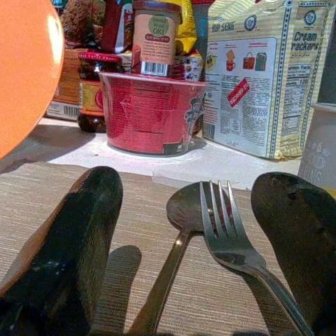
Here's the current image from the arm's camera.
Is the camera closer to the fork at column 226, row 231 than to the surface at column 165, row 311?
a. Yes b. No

b

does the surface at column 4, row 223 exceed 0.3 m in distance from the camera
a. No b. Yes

a

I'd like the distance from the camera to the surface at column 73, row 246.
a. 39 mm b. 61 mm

b

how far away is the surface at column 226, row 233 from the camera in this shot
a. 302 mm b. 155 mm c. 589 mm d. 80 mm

b

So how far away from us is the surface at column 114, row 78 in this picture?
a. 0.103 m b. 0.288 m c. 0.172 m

b

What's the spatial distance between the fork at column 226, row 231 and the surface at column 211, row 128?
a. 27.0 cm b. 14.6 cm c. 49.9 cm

a

